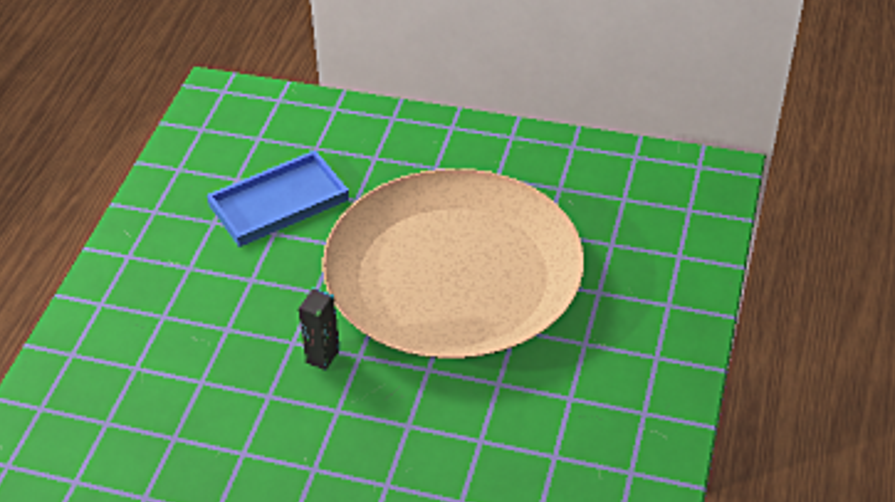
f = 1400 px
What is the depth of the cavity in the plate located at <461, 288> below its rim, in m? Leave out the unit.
0.02
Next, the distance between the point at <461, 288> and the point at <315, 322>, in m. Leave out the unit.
0.13
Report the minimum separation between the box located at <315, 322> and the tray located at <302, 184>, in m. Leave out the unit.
0.12
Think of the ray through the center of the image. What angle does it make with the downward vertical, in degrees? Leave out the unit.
44
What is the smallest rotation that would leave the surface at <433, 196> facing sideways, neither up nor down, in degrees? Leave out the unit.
59
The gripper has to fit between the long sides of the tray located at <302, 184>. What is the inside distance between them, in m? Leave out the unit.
0.05
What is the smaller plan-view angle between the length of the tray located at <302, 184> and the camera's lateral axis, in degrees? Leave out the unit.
31
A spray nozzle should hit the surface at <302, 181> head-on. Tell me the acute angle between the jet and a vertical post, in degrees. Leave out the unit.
2
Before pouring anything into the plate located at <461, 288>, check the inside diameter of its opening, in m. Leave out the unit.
0.19
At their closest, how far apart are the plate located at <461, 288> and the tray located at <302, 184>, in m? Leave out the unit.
0.03
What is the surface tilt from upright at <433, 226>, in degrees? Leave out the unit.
90
